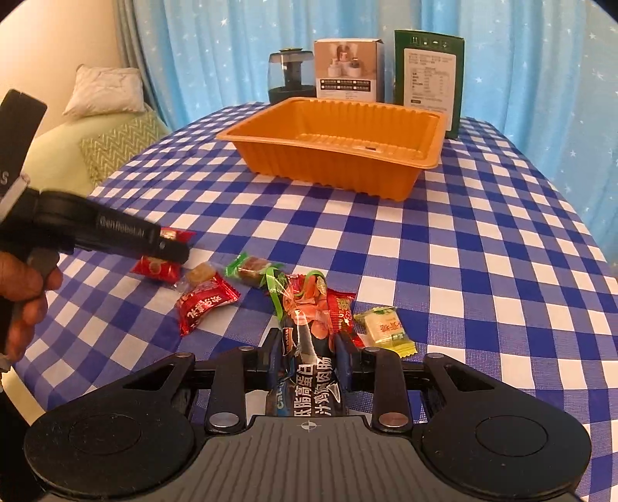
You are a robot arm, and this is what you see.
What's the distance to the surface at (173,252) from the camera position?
21.5 cm
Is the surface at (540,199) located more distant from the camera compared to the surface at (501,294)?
Yep
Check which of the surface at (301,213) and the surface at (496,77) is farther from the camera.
The surface at (496,77)
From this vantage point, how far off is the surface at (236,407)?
6.2 cm
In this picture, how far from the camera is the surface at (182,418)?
5.4 cm
